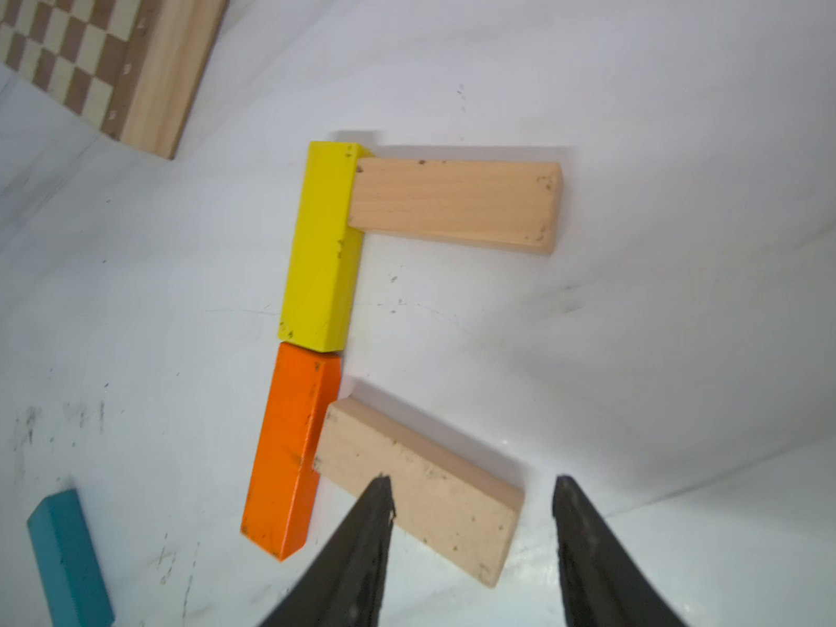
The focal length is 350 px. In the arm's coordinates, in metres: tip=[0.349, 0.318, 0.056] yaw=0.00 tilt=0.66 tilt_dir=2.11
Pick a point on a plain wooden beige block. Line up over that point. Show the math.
Plain wooden beige block: pixel (458, 508)
Spot straight below the gripper: (513, 452)
Error right in the picture ≈ -0.016 m
Error up in the picture ≈ -0.016 m
Picture right, in the arm's axes = (cos(yaw), sin(yaw)) = (cos(0.00), sin(0.00)) = (1.000, 0.000)
Picture up, in the arm's axes = (-sin(yaw), cos(yaw)) = (0.000, 1.000)
Move = error right * picture right + error up * picture up = -0.016 * (1.000, 0.000) + (-0.016) * (0.000, 1.000) = (-0.016, -0.016) m
Goal = tip + move = (0.349, 0.318) + (-0.016, -0.016) = (0.333, 0.302) m
Length of the move = sqrt((-0.016)^2 + (-0.016)^2) = 0.023 m
Lined up before moving (within 0.02 m)? 0.023 >= 0.02, so no
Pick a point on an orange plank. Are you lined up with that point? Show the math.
Orange plank: pixel (309, 373)
Spot straight below the gripper: (513, 452)
Error right in the picture ≈ -0.086 m
Error up in the picture ≈ 0.026 m
Picture right, in the arm's axes = (cos(yaw), sin(yaw)) = (cos(0.00), sin(0.00)) = (1.000, 0.000)
Picture up, in the arm's axes = (-sin(yaw), cos(yaw)) = (0.000, 1.000)
Move = error right * picture right + error up * picture up = -0.086 * (1.000, 0.000) + 0.026 * (0.000, 1.000) = (-0.086, 0.026) m
Goal = tip + move = (0.349, 0.318) + (-0.086, 0.026) = (0.263, 0.344) m
Length of the move = sqrt((-0.086)^2 + 0.026^2) = 0.090 m
Lined up (within 0.02 m)? 0.090 >= 0.02, so no
